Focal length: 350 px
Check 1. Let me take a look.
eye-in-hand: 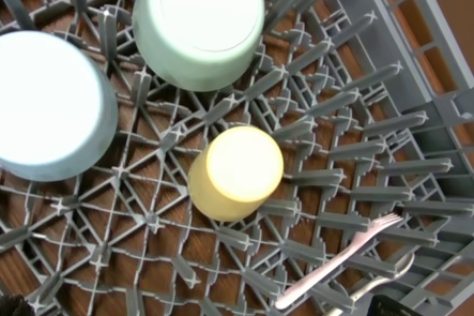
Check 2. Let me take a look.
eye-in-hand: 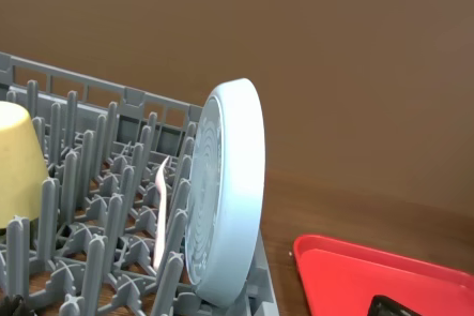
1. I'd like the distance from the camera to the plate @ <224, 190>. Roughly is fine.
approximately 21 cm
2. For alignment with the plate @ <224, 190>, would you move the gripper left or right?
right
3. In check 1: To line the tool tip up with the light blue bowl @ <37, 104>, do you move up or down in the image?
up
